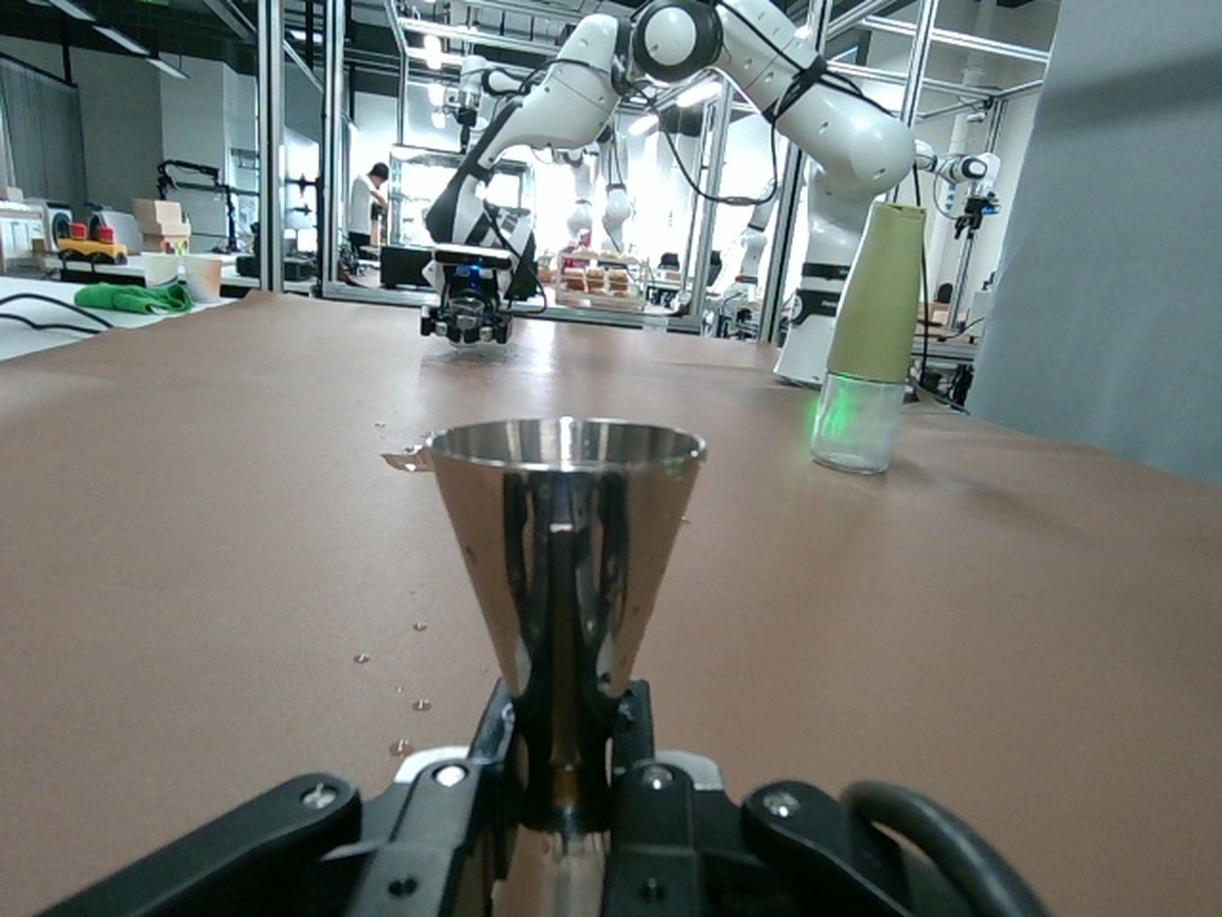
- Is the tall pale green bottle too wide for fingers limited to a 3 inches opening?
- no
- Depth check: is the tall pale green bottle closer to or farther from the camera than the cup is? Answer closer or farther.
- closer
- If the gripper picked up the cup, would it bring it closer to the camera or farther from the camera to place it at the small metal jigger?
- closer
